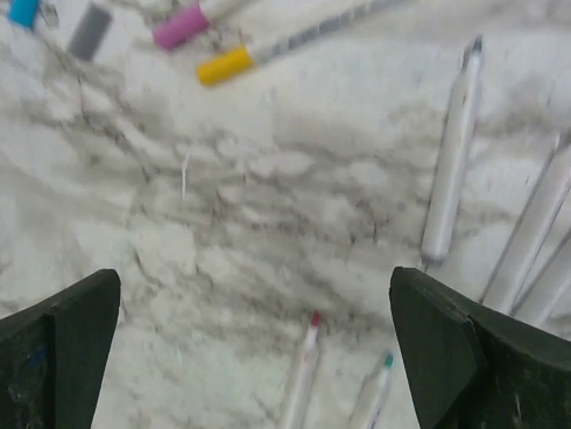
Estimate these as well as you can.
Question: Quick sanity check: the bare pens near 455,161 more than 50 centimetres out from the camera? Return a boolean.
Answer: false

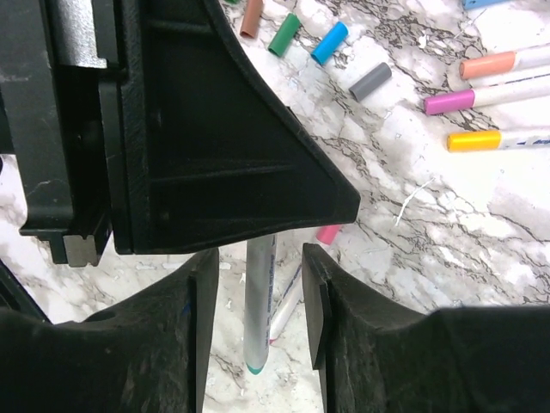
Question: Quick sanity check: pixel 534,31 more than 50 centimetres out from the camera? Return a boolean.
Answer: false

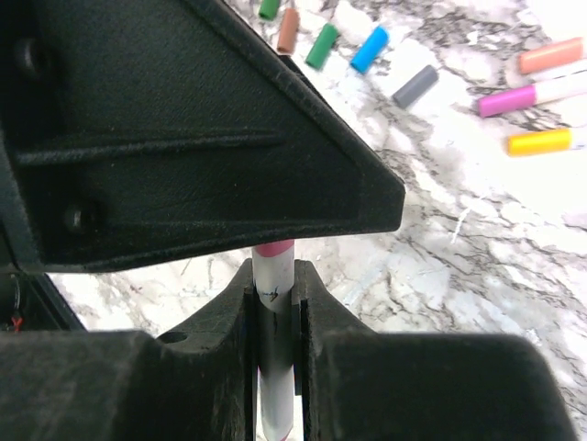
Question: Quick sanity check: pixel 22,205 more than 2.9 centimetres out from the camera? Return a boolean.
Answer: true

